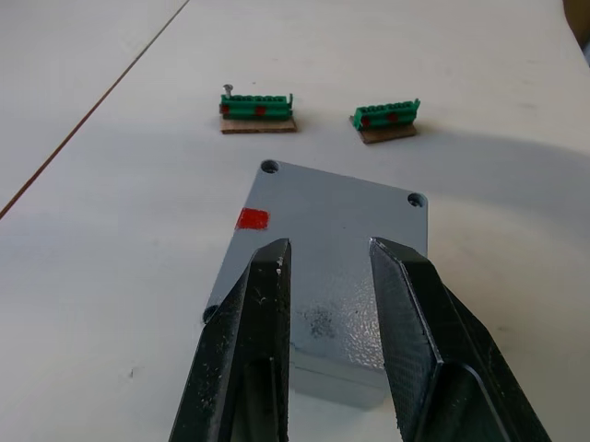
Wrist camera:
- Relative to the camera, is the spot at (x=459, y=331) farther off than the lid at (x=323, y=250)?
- No
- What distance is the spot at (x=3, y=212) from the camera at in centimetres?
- 19.0 centimeters
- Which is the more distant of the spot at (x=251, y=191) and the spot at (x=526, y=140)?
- The spot at (x=526, y=140)
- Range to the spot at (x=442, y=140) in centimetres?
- 25.9 centimeters
